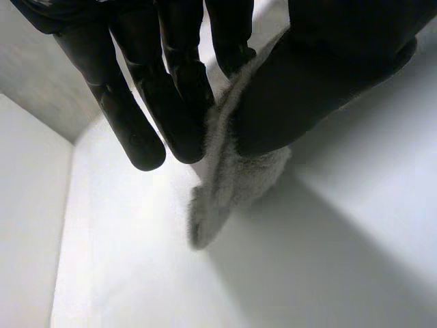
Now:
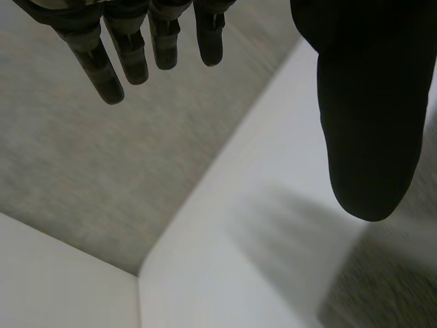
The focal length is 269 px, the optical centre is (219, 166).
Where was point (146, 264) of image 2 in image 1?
[83, 136]
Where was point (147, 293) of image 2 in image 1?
[80, 154]
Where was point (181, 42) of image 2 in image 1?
out of view
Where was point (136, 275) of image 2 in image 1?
[73, 144]
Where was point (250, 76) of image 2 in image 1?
out of view
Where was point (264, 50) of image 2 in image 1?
out of view
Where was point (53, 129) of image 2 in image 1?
out of view
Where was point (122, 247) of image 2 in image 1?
[63, 117]
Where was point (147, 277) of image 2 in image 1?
[82, 144]
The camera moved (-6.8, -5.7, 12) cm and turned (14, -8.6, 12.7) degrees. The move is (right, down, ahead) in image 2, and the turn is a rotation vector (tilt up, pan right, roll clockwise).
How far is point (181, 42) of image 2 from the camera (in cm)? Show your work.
In image 1: out of view, so can't triangulate
Estimated depth ≈ 55.0 cm
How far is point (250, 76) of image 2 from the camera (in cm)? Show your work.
In image 1: out of view, so can't triangulate
Estimated depth ≈ 61.0 cm
